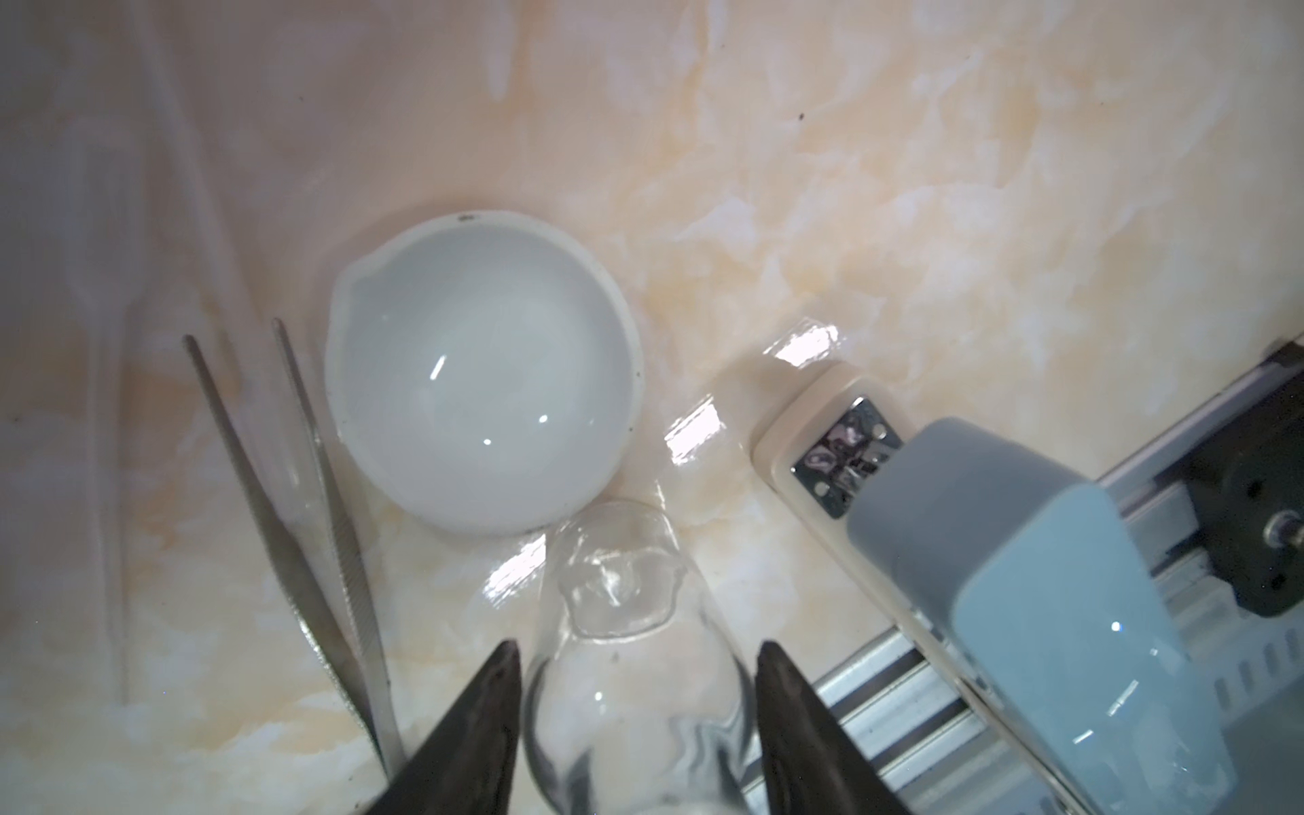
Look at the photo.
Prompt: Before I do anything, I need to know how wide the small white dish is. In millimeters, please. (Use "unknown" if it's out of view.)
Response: 67 millimetres

